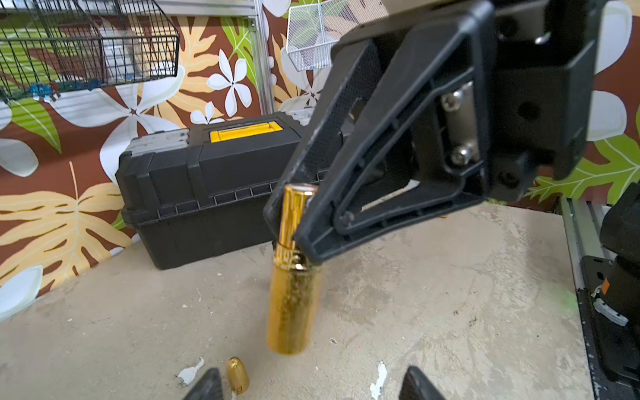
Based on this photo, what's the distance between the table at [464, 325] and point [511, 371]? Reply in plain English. My estimate is 6.4 cm.
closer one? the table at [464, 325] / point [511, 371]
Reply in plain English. Point [511, 371], it seems.
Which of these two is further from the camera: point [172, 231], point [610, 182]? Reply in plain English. The more distant is point [610, 182].
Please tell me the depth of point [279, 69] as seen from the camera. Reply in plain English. Around 83.8 cm.
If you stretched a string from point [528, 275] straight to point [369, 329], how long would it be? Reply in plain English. I'd say 25.2 cm.
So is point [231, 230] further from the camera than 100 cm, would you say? Nope.
